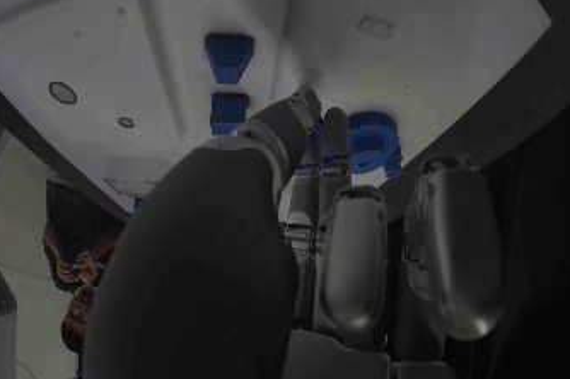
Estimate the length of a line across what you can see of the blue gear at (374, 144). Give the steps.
Actual size ~ 4.0 cm
Edge pixels: (372, 111), (376, 167)
Size in pixels = sqrt((376 - 372)**2 + (167 - 111)**2) = 56 px
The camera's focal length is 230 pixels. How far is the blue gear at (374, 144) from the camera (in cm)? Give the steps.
Depth = focal length * actual size / size in pixels = 230 * 4.0 / 56 = 16.4 cm
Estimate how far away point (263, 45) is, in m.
0.107
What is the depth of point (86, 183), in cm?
29.5
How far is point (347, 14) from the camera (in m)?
0.098
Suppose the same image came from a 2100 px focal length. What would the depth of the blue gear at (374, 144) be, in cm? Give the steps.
Depth = focal length * actual size / size in pixels = 2100 * 4.0 / 56 = 150.0 cm
